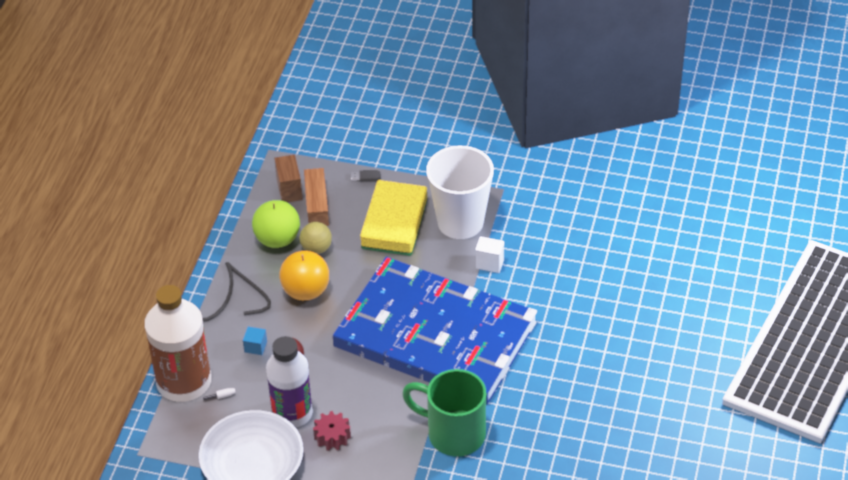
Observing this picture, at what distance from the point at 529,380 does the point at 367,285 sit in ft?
0.825

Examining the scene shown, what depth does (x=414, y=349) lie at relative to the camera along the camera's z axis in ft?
8.096

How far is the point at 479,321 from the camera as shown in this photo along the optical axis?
98.29 inches

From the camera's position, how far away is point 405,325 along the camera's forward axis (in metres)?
2.495

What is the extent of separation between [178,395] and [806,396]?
0.780 metres

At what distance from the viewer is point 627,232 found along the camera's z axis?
2627 millimetres

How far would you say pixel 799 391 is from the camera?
2419 mm

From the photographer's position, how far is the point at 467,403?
94.86 inches

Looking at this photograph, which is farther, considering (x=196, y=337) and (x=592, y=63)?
(x=592, y=63)

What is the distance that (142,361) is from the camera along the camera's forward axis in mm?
3511

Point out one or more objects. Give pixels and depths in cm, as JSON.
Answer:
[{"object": "mug", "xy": [453, 411], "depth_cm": 242.3}, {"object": "bottle", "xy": [177, 346], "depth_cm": 236.7}]

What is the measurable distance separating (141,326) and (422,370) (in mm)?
1232

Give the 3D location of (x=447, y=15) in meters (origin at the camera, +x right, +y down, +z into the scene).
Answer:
(0.035, -0.338, 2.933)

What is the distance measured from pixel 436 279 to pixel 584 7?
40.9cm

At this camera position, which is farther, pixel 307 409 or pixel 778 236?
pixel 778 236

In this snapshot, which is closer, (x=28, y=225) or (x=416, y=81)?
(x=416, y=81)

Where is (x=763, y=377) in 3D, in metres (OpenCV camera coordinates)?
(0.424, 0.172, 2.434)

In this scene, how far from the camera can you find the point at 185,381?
2418mm
